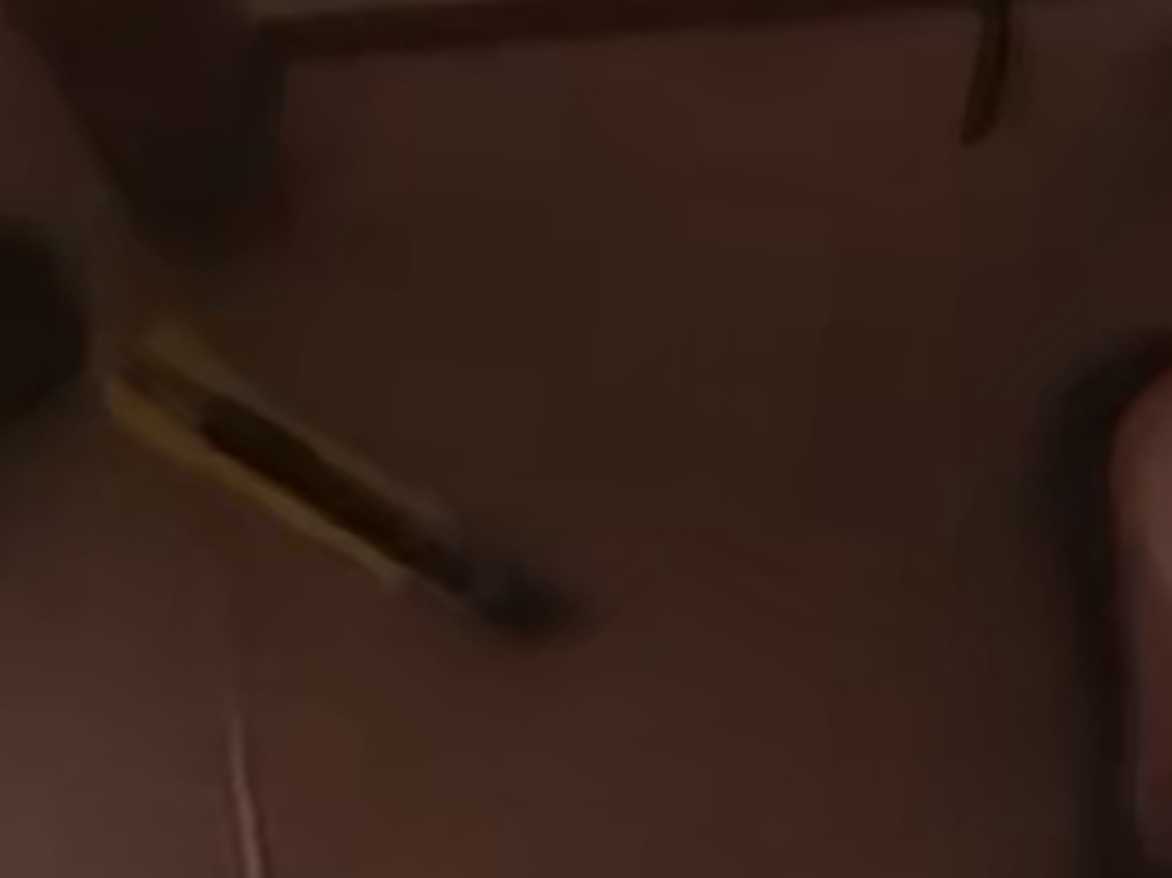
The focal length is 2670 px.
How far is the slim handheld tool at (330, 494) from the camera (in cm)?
82.4
